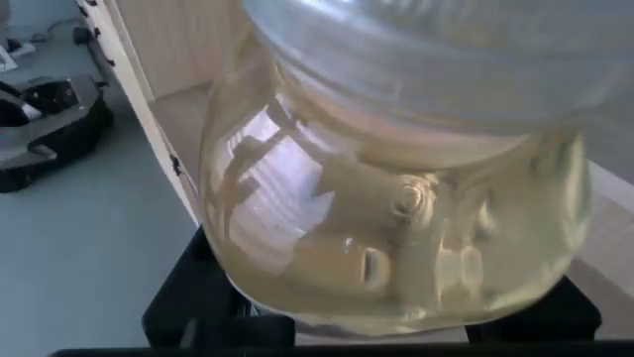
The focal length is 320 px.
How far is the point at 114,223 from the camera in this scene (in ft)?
4.301

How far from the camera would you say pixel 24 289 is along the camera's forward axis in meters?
1.117

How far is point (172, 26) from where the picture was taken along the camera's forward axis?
0.707m

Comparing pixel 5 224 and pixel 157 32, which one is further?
pixel 5 224

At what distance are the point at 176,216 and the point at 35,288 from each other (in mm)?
520

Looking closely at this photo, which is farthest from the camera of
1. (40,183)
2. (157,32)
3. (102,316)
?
(40,183)

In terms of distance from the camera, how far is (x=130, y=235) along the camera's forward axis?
127.6 cm

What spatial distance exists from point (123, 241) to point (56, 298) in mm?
271

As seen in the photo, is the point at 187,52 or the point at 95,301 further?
the point at 95,301

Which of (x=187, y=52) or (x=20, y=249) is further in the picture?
(x=20, y=249)

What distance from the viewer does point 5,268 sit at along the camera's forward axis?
3.815ft

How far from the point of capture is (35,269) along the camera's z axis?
116.5 centimetres

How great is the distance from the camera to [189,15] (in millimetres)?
711

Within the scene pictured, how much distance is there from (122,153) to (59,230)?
0.462 metres

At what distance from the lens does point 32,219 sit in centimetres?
130.6

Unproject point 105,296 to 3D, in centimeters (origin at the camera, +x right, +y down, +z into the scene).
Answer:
(-74.0, 42.1, 111.5)

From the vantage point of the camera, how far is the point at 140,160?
5.106ft

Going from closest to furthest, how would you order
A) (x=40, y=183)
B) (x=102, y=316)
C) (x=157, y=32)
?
(x=157, y=32) < (x=102, y=316) < (x=40, y=183)

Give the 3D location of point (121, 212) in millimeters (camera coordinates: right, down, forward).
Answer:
(-822, 152, 1345)

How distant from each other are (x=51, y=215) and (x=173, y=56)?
1063 millimetres

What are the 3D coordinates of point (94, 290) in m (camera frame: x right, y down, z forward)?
(-0.786, 0.404, 1.126)

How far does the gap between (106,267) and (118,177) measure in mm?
469

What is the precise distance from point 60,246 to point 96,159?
485mm
